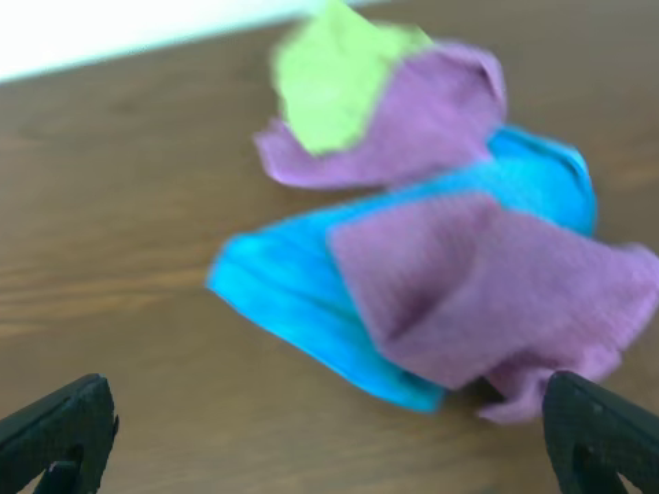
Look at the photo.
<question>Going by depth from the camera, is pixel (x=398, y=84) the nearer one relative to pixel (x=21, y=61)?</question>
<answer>yes</answer>
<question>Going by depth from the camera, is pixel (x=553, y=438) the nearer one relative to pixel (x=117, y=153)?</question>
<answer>yes</answer>
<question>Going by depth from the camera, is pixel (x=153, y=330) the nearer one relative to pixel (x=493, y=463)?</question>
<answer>no</answer>
